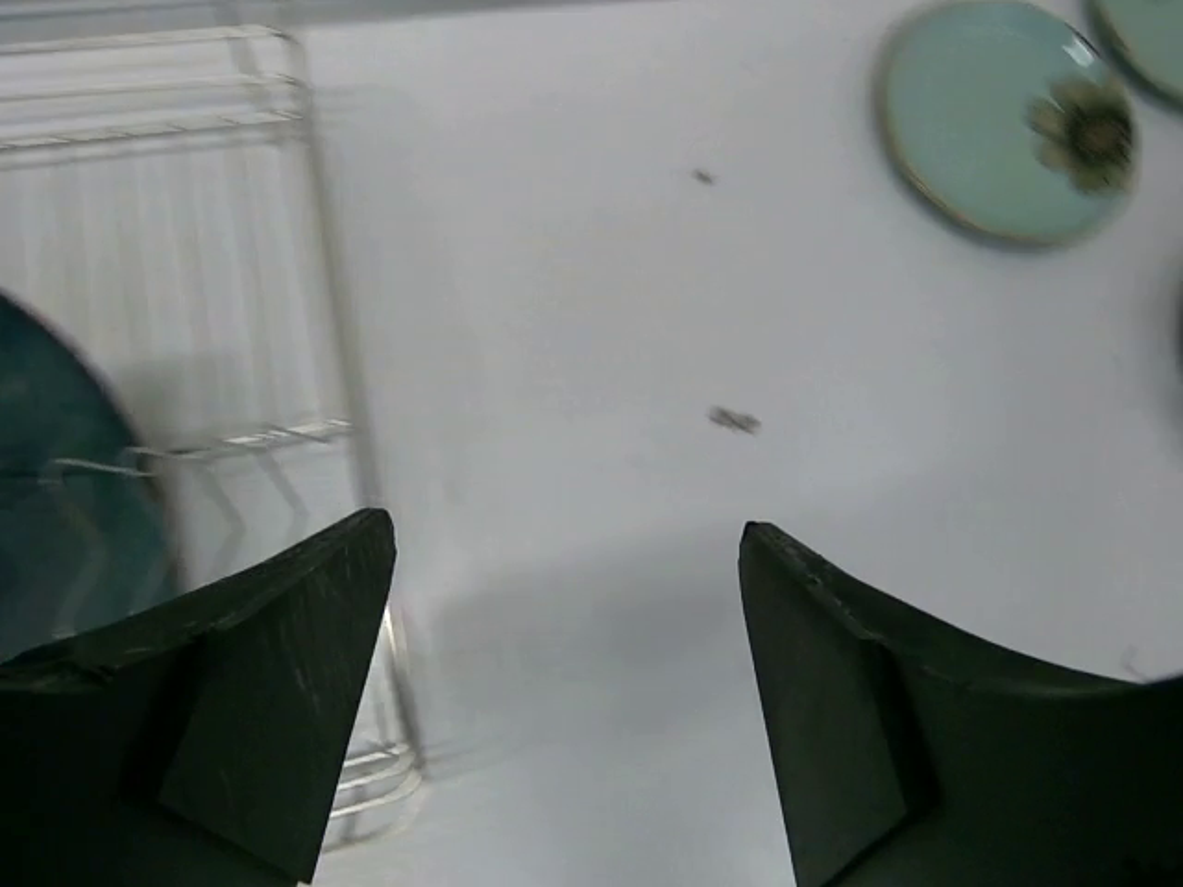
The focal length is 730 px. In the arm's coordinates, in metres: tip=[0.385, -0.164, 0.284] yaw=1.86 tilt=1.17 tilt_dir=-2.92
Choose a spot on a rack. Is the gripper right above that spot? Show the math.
Rack: at (167, 230)
Spot straight below the gripper: (507, 611)
Gap right in the picture ≈ -0.206 m
Gap up in the picture ≈ 0.213 m
Picture right, in the arm's axes = (cos(yaw), sin(yaw)) = (cos(1.86), sin(1.86)) = (-0.285, 0.958)
Picture up, in the arm's axes = (-sin(yaw), cos(yaw)) = (-0.958, -0.285)
Move = gap right × picture right + gap up × picture up = -0.206 × (-0.285, 0.958) + 0.213 × (-0.958, -0.285) = (-0.145, -0.258) m
Target = tip + move = (0.385, -0.164) + (-0.145, -0.258) = (0.240, -0.422) m
Length of the move = √((-0.145)² + (-0.258)²) = 0.296 m
Lined up (within 0.02 m)? 0.296 ≥ 0.02, so no
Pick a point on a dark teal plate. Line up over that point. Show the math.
Dark teal plate: at (84, 540)
Spot straight below the gripper: (507, 611)
Gap right in the picture ≈ -0.183 m
Gap up in the picture ≈ 0.021 m
Picture right, in the arm's axes = (cos(yaw), sin(yaw)) = (cos(1.86), sin(1.86)) = (-0.285, 0.958)
Picture up, in the arm's axes = (-sin(yaw), cos(yaw)) = (-0.958, -0.285)
Move = gap right × picture right + gap up × picture up = -0.183 × (-0.285, 0.958) + 0.021 × (-0.958, -0.285) = (0.032, -0.181) m
Target = tip + move = (0.385, -0.164) + (0.032, -0.181) = (0.417, -0.345) m
Length of the move = √(0.032² + (-0.181)²) = 0.184 m
Already lined up (within 0.02 m)? 0.184 ≥ 0.02, so no
